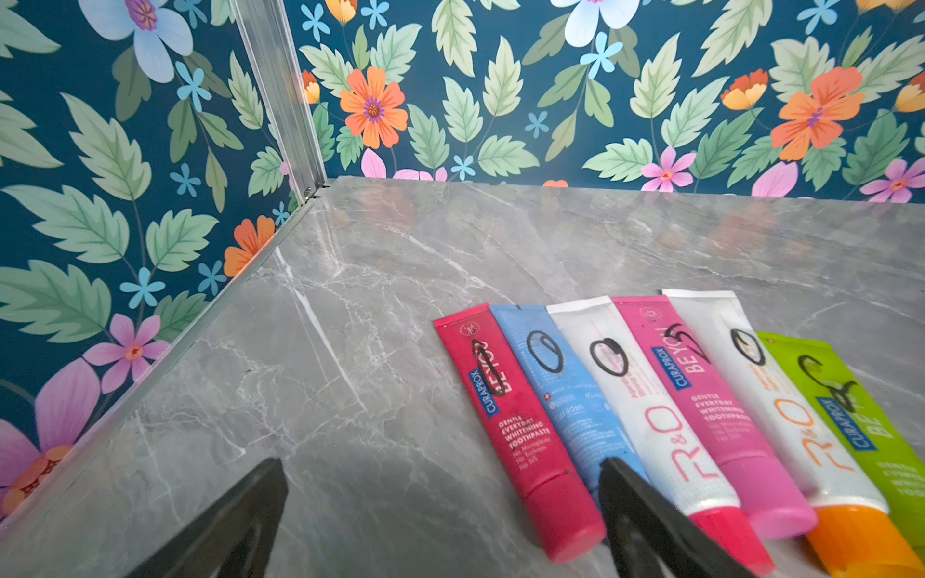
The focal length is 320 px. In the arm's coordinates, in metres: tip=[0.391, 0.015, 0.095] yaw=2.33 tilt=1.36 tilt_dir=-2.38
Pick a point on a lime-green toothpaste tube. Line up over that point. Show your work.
Lime-green toothpaste tube: pixel (811, 362)
Where the gripper would land: (454, 559)
Error right in the picture ~ 0.225 m
Error up in the picture ~ 0.088 m
Picture right, in the arm's axes = (cos(yaw), sin(yaw)) = (cos(2.33), sin(2.33)) = (-0.688, 0.725)
Picture up, in the arm's axes = (-sin(yaw), cos(yaw)) = (-0.725, -0.688)
Move = error right * picture right + error up * picture up = 0.225 * (-0.688, 0.725) + 0.088 * (-0.725, -0.688) = (-0.219, 0.103) m
Target = tip + move = (0.391, 0.015) + (-0.219, 0.103) = (0.172, 0.118) m
Length of the move = sqrt((-0.219)**2 + 0.103**2) = 0.242 m
Lined up before the move (within 0.02 m)? 0.242 >= 0.02, so no
